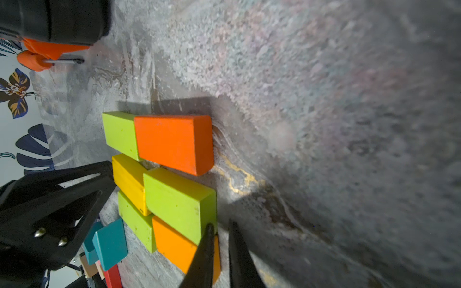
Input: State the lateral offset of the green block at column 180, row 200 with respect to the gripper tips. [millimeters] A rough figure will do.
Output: Left by 26 millimeters
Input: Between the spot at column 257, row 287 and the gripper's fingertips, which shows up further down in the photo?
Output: The spot at column 257, row 287
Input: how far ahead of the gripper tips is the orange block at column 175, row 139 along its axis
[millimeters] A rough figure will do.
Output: 14 millimeters
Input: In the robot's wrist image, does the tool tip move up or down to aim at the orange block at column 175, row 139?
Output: Up
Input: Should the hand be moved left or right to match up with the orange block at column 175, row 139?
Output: Left
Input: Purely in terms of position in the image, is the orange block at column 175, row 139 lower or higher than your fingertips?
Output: Higher
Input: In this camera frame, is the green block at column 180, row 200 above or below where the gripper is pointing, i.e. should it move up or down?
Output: Up
